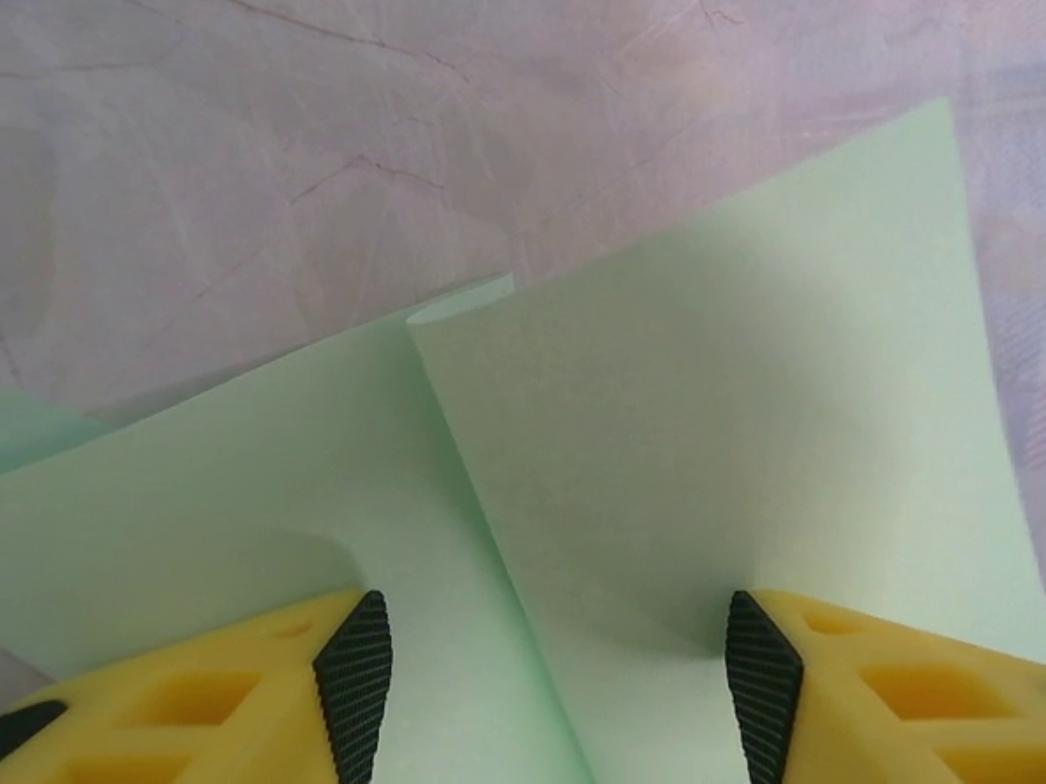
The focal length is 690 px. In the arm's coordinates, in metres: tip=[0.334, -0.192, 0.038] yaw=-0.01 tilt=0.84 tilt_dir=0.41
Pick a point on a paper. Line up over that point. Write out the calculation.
Paper: pixel (309, 477)
Going straight down, the gripper lands at: (463, 578)
Offset right in the image ≈ -0.023 m
Offset up in the image ≈ 0.022 m
Image right, in the arm's axes = (cos(yaw), sin(yaw)) = (cos(-0.01), sin(-0.01)) = (1.000, -0.010)
Image up, in the arm's axes = (-sin(yaw), cos(yaw)) = (0.010, 1.000)
Move = offset right × image right + offset up × image up = -0.023 × (1.000, -0.010) + 0.022 × (0.010, 1.000) = (-0.023, 0.022) m
Goal = tip + move = (0.334, -0.192) + (-0.023, 0.022) = (0.311, -0.170) m
Distance to move = √((-0.023)² + 0.022²) = 0.032 m
Lined up before the move (within 0.02 m)? 0.032 ≥ 0.02, so no
